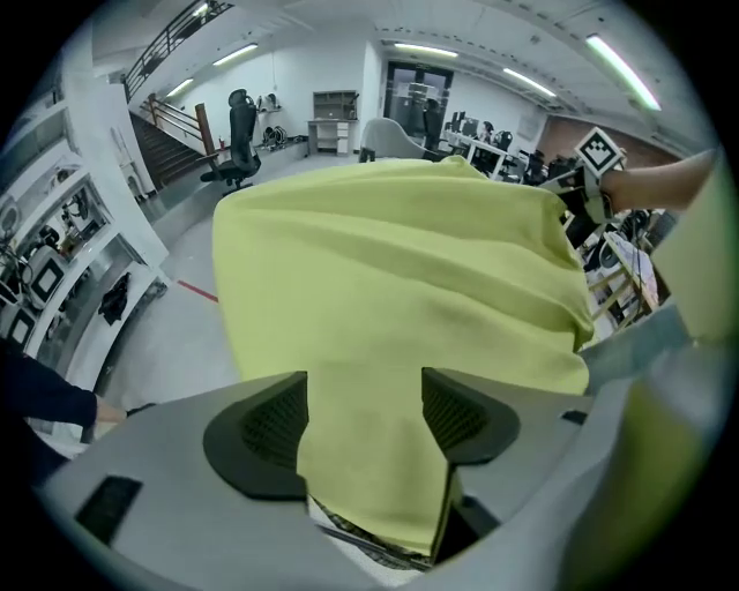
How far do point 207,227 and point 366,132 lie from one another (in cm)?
170.9

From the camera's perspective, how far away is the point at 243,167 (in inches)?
49.36

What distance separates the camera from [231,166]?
1.192 metres

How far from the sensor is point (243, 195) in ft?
0.968

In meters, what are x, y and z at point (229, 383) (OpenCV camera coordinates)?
(-0.636, 0.440, 0.631)

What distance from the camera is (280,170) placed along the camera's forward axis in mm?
2372

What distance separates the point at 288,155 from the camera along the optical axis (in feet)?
8.139

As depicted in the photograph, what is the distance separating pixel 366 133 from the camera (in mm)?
877

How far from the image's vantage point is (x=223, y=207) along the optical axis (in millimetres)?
280

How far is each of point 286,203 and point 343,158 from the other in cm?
349.7

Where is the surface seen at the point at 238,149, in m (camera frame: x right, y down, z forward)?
(-1.191, -1.319, 1.139)

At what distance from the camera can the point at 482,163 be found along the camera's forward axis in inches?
96.62

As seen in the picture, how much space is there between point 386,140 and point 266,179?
205.1 centimetres

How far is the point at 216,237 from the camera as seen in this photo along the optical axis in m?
0.242

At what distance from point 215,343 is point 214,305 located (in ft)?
0.864

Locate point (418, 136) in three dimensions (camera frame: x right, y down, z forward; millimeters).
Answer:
(1676, -4865, 4336)
